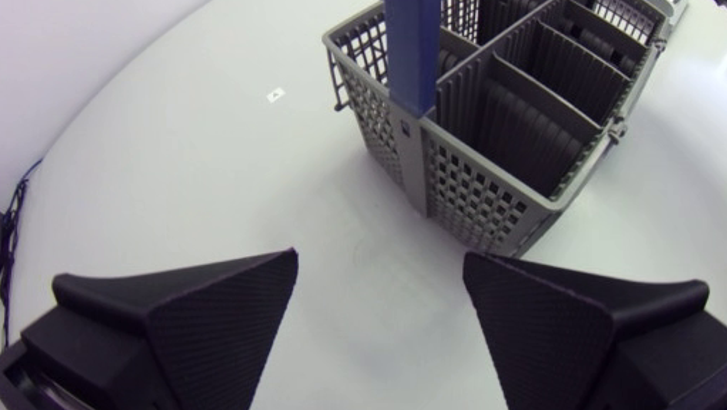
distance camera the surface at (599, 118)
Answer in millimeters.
Approx. 157 millimeters
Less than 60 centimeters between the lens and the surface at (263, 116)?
Yes
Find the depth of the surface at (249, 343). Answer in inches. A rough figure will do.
Approx. 3 inches
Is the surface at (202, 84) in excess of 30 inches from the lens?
No
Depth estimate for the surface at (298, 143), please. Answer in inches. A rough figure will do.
Approx. 11 inches
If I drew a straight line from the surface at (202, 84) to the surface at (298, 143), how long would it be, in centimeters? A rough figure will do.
Approx. 19 centimeters
